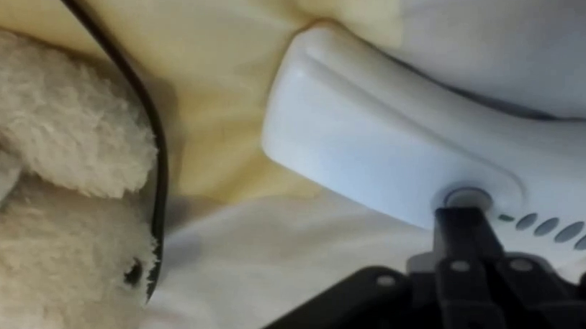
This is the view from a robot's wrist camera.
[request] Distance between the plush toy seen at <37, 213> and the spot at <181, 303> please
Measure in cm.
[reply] The distance is about 9.9 centimeters.
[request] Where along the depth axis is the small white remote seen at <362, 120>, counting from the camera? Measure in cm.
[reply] It's about 14.7 centimeters away.
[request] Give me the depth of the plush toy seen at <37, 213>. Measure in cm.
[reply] It's about 15.6 centimeters away.
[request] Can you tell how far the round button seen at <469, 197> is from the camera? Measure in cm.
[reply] That's 15.4 centimeters.
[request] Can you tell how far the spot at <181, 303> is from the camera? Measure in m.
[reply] It's about 0.240 meters away.
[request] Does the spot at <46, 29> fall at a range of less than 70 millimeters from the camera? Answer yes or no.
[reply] no
